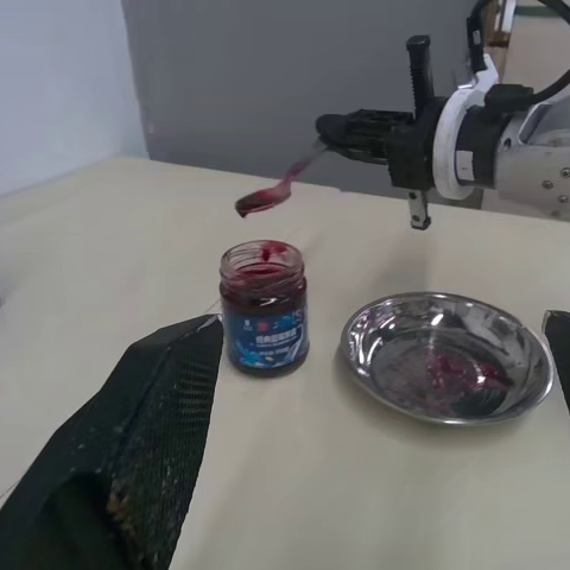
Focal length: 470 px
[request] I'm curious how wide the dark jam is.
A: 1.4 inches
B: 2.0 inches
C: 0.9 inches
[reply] B
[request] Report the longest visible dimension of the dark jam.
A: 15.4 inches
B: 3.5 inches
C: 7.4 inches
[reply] B
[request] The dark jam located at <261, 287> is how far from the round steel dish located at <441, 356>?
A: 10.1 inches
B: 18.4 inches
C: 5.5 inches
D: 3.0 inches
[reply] C
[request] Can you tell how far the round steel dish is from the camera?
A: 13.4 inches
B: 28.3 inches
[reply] A
